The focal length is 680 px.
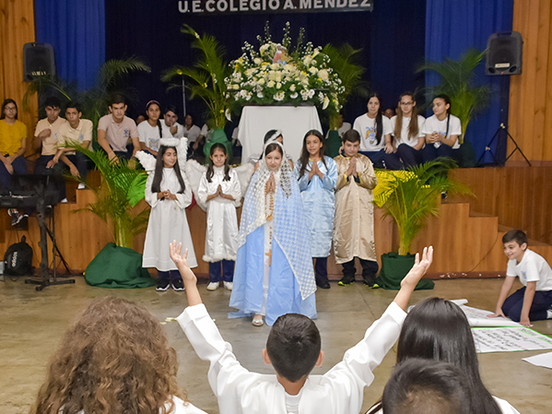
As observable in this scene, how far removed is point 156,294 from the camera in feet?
19.0

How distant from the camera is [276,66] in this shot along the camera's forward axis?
6.65 meters

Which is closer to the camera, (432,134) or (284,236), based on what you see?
(284,236)

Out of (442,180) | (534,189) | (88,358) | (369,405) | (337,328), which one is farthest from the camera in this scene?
(534,189)

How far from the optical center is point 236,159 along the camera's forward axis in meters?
7.08

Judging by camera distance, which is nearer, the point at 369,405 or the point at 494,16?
the point at 369,405

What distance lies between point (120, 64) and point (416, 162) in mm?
3565

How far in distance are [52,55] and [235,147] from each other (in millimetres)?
2440

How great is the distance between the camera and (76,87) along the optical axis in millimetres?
7910

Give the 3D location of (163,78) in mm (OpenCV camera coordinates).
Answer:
(-1350, -1535, 8078)

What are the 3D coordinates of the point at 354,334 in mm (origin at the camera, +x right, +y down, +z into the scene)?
(523, 855, 4589)

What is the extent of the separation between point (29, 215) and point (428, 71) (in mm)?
4624

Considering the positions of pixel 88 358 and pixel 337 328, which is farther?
pixel 337 328

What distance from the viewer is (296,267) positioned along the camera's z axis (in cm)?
475

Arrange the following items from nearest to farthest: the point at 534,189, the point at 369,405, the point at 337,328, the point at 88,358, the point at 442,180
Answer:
the point at 88,358 < the point at 369,405 < the point at 337,328 < the point at 442,180 < the point at 534,189

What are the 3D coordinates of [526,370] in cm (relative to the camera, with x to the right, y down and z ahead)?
(140, 91, 388)

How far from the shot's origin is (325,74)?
6.81 meters

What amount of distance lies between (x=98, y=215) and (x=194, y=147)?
192 centimetres

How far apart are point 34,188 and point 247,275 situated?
8.46ft

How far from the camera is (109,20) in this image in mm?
8541

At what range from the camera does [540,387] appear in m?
3.61

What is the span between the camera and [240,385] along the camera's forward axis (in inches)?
80.5

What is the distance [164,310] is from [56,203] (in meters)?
1.79
